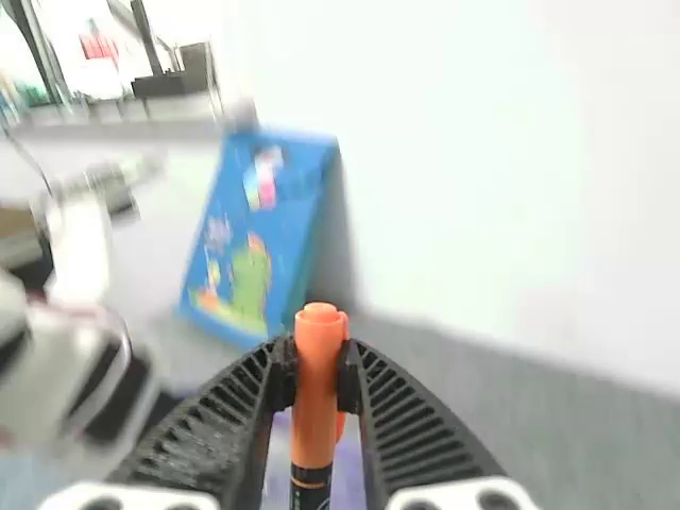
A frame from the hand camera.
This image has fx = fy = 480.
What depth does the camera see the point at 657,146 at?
0.383 meters.
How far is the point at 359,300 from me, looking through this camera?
0.643 meters.
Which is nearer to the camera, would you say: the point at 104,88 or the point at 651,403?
The point at 651,403.
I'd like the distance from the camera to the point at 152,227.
0.918 meters.
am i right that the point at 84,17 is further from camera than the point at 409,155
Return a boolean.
True
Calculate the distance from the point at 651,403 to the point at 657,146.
0.230 meters.
